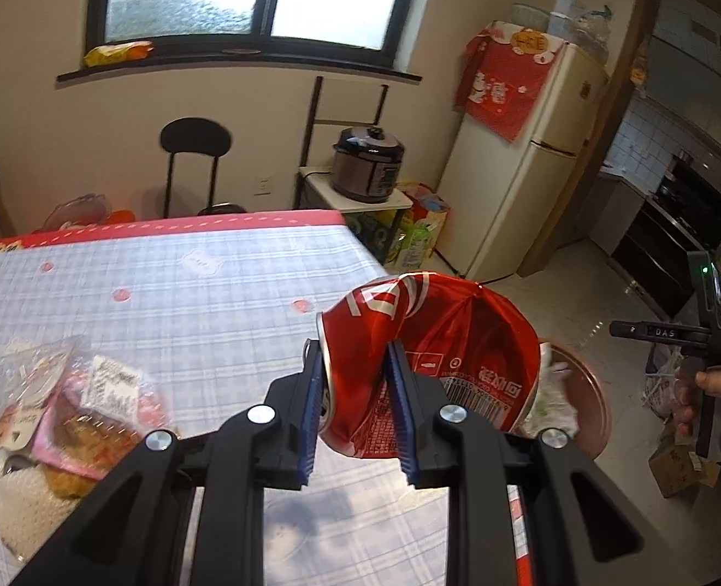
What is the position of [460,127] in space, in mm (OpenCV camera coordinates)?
(526, -854, 1556)

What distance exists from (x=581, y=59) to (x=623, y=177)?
6.377 feet

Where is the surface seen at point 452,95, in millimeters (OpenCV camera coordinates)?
(502, -1051, 1541)

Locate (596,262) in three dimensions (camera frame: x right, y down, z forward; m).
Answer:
(2.141, -0.237, 2.515)

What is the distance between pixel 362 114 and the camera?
1.406 meters

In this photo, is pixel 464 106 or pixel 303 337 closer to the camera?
pixel 303 337

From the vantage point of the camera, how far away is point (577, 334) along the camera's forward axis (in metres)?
1.733

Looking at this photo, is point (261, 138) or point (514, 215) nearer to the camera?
point (261, 138)

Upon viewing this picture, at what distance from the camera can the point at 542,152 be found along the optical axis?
124.6 cm

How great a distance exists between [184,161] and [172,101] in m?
0.263

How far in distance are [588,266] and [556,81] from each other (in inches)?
75.41

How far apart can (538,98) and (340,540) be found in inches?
61.85

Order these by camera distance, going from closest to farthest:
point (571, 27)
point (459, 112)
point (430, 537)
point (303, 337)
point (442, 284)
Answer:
point (442, 284), point (430, 537), point (303, 337), point (571, 27), point (459, 112)

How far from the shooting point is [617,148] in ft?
8.320

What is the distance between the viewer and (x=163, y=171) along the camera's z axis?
1.115 metres

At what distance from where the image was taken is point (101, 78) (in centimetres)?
71.4

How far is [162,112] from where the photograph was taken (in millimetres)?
947

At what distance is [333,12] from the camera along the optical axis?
1.096 m

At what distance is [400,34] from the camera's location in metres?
1.281

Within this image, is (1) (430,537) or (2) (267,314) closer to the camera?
(1) (430,537)

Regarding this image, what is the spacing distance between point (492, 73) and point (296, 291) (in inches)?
58.43

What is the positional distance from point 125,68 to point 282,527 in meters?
1.312

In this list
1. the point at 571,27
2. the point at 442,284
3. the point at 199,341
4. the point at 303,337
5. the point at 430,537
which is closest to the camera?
the point at 442,284
